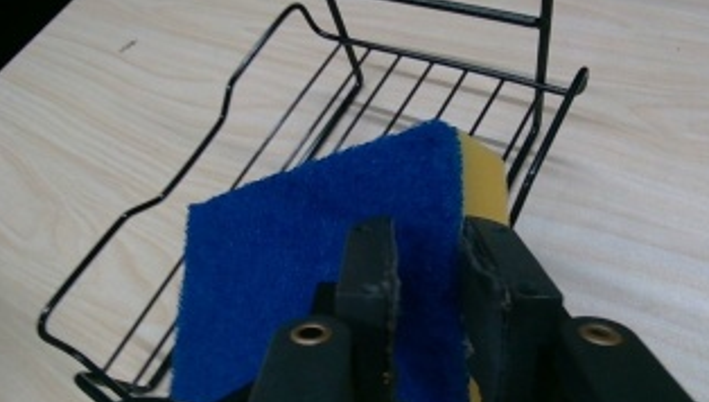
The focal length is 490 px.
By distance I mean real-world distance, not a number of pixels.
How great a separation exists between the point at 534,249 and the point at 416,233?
116 millimetres

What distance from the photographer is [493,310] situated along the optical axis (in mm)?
76

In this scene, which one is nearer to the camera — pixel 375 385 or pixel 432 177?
pixel 375 385

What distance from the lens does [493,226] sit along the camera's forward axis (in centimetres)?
9.9

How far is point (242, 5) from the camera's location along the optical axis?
36.7cm

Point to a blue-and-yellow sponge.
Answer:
(324, 263)

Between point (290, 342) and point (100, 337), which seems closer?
point (290, 342)

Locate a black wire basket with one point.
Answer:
(244, 125)

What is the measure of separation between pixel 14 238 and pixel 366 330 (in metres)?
0.320

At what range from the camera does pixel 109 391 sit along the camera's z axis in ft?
0.688

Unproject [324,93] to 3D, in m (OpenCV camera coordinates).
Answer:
(-0.017, -0.062, 0.292)

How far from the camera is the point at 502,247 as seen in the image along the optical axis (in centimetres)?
8.8

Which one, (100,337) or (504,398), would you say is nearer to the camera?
(504,398)

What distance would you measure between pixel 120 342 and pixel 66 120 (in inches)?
7.55

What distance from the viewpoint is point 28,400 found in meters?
0.247

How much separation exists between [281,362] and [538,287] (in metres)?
0.040

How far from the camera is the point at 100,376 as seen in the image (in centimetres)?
19.8

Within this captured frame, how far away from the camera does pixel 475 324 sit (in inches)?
3.36

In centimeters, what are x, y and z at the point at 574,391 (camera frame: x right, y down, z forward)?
(2.9, 2.5, 6.2)
